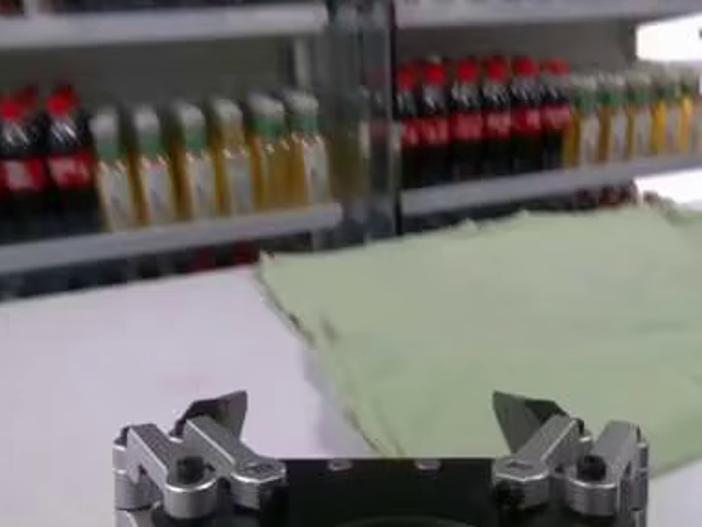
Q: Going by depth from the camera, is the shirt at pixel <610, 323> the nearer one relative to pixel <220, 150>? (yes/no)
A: yes
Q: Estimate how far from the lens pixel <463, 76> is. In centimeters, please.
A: 90.6 cm
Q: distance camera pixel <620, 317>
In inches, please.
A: 17.4 in
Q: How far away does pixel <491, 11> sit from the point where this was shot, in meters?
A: 0.865 m
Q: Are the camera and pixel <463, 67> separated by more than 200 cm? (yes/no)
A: no
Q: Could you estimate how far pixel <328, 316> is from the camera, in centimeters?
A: 45.3 cm
